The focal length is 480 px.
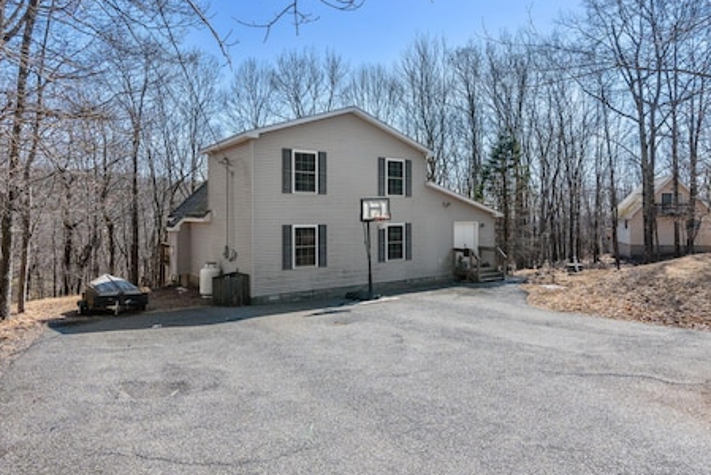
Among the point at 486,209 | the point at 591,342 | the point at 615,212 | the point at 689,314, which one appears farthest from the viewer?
the point at 615,212

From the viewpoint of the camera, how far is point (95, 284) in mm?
13477

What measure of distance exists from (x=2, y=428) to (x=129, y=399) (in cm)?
116

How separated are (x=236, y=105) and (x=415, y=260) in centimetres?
1617

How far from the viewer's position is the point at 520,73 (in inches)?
884

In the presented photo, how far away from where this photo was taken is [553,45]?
484cm

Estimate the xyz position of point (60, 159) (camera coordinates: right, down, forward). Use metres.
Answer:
(-4.20, -1.14, 7.11)

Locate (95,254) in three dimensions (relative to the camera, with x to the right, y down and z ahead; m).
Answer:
(-13.58, 0.80, 26.21)

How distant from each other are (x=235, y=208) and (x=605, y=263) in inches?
835

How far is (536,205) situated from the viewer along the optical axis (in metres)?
30.6

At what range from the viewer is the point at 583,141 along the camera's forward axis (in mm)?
28026

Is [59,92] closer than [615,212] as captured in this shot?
Yes

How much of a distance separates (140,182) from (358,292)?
51.7 ft

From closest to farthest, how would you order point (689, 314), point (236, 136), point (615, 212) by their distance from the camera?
point (689, 314)
point (236, 136)
point (615, 212)

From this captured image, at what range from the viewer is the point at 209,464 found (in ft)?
13.3

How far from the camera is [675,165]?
21.1 m

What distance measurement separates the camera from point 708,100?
21.1 ft

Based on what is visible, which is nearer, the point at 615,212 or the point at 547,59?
the point at 547,59

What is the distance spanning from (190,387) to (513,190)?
932 inches

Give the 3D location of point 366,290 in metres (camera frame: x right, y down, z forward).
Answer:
(0.40, 1.67, 15.49)

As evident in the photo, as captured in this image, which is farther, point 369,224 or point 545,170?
point 545,170

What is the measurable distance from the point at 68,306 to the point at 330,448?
45.7ft

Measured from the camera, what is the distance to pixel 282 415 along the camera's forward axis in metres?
5.12
